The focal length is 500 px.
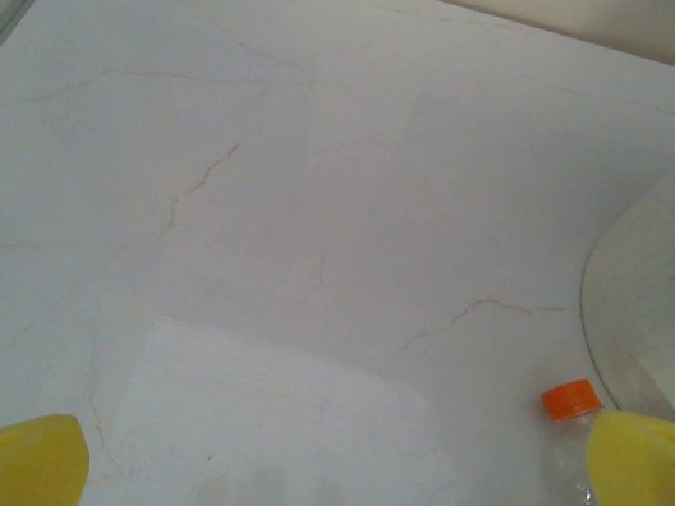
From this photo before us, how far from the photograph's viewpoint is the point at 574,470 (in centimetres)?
31.0

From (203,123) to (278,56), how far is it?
3.61 inches

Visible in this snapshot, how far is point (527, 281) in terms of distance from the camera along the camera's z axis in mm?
362

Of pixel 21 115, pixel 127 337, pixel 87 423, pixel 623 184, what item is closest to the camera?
pixel 87 423

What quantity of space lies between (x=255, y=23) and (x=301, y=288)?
9.70 inches

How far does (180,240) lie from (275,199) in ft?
0.237

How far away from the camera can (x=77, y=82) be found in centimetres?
38.2

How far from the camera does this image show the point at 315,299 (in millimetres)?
335

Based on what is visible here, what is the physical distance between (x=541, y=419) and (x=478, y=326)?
0.227ft

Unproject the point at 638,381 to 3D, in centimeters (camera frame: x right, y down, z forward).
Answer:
(18.9, 8.1, 31.7)

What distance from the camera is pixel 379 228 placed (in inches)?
14.35

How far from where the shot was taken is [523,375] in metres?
0.332

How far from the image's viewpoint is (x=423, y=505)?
29.1 cm

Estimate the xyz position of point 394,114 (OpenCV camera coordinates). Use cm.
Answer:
(4.6, -11.3, 41.0)

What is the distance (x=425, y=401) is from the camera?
31.6 cm

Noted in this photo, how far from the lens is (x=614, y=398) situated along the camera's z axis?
33.4 centimetres

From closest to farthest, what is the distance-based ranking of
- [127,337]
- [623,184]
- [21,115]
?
[127,337]
[21,115]
[623,184]

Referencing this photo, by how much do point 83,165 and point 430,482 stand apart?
31.3 cm

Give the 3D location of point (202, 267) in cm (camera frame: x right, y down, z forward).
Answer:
(-9.0, 1.0, 33.4)

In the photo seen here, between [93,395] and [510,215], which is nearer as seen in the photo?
[93,395]

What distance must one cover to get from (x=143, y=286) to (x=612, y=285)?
1.016 feet

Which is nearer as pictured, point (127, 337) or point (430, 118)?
point (127, 337)
